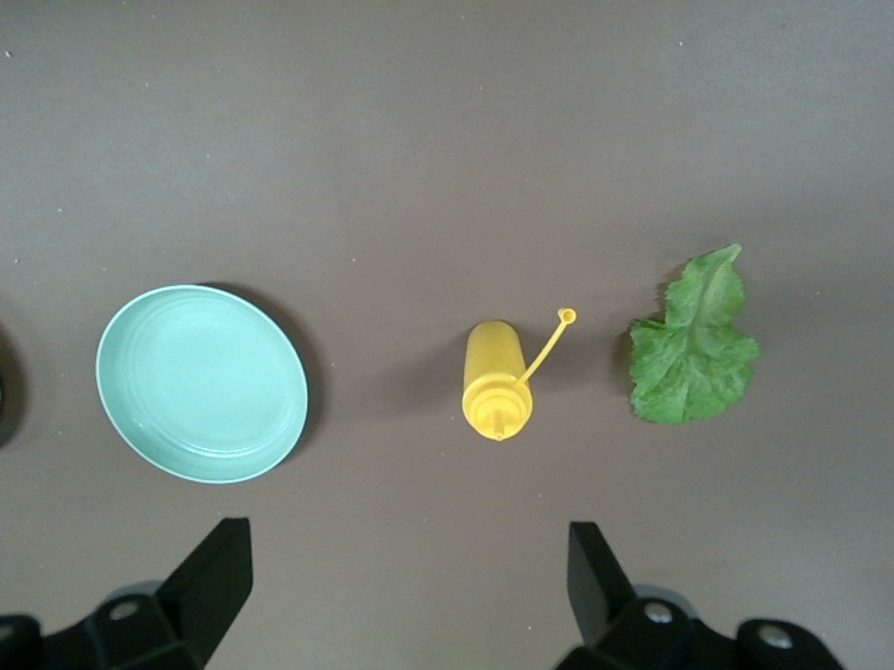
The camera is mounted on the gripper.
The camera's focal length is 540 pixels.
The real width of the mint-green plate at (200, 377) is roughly 19.7 cm.
